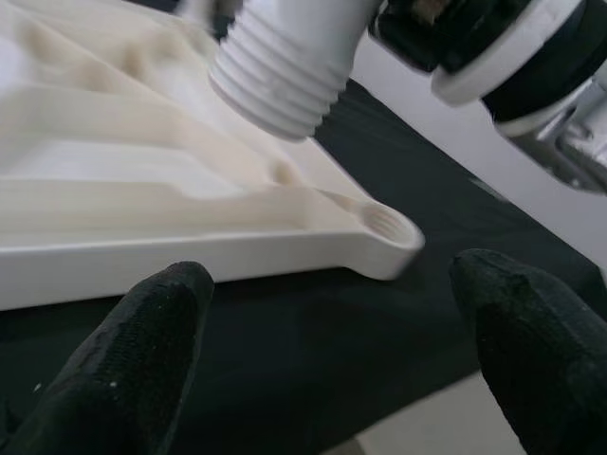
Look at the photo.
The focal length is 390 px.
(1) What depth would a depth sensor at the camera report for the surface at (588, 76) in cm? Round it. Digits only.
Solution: 12
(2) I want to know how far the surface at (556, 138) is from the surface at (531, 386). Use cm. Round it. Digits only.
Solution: 11
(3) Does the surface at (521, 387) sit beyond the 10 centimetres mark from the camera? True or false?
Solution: false
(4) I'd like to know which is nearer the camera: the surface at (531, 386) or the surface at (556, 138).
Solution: surface at (531, 386)
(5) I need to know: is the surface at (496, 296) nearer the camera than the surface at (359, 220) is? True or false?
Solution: true
